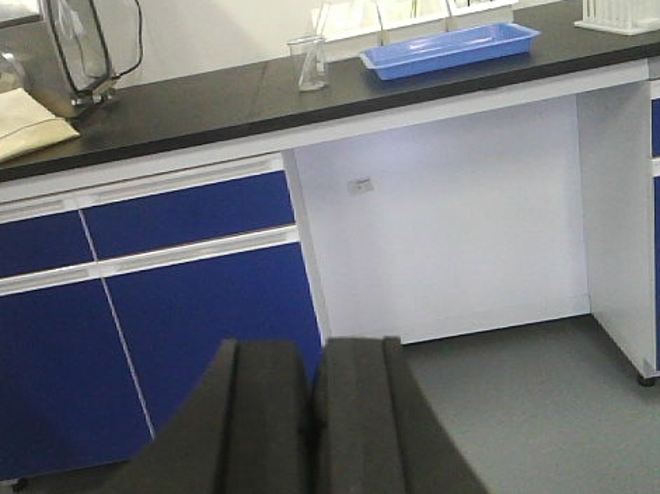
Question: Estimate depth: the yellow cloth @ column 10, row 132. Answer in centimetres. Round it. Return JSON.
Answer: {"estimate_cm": 126}

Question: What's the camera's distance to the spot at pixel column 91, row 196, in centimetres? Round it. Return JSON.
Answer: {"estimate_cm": 124}

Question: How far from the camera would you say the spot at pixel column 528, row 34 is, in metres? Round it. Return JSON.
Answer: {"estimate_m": 1.28}

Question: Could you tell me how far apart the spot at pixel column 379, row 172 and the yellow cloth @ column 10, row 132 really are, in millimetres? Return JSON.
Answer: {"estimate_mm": 798}

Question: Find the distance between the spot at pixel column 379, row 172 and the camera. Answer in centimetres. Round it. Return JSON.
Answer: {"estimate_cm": 162}

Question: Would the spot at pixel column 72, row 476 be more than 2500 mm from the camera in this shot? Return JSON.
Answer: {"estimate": false}

